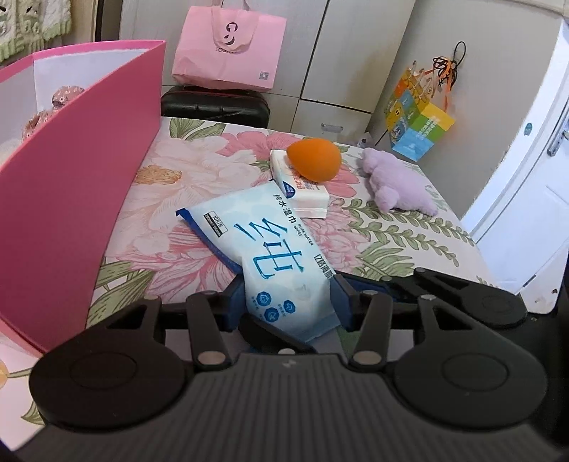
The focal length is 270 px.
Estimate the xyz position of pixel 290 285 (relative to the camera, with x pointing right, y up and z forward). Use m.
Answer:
(0.002, -0.038, 0.150)

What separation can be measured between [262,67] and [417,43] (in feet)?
2.04

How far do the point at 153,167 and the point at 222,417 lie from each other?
24.1 centimetres

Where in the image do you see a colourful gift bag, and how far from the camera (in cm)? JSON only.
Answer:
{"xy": [416, 116], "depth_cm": 63.6}

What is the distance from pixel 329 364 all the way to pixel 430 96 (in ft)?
2.58

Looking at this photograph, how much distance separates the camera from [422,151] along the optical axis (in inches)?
28.00

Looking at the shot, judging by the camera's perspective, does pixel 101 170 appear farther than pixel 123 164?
No

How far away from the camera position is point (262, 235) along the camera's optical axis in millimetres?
163

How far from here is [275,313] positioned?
5.55 inches

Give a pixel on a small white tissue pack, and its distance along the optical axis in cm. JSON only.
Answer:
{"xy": [300, 189], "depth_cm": 22.9}

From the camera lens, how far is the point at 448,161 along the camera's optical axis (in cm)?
65.7

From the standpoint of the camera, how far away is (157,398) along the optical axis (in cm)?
4.2

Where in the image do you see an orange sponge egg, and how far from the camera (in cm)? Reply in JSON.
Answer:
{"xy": [315, 160], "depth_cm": 22.3}

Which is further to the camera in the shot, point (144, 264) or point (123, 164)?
point (123, 164)

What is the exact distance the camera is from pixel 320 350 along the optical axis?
150mm

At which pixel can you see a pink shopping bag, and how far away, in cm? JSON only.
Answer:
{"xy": [227, 42], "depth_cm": 64.7}

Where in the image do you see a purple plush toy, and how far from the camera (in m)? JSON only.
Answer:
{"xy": [398, 186], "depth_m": 0.264}

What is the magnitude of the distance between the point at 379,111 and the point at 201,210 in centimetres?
106.6

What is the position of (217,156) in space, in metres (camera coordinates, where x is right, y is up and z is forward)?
(-0.074, 0.066, 0.268)

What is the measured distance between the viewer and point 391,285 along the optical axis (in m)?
0.15

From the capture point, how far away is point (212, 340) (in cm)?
6.8

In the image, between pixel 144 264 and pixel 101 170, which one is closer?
pixel 101 170

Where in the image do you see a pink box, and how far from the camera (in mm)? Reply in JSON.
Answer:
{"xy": [70, 198], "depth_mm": 101}
